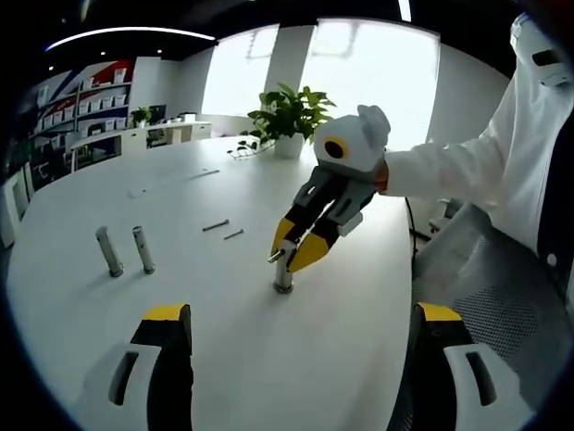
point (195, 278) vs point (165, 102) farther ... Point (165, 102).
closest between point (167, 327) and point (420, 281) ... Point (167, 327).
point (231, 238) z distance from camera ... 12 inches.
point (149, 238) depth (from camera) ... 10 inches.
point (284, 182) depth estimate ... 23 inches.
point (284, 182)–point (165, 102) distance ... 210 inches.
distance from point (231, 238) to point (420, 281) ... 13 inches.
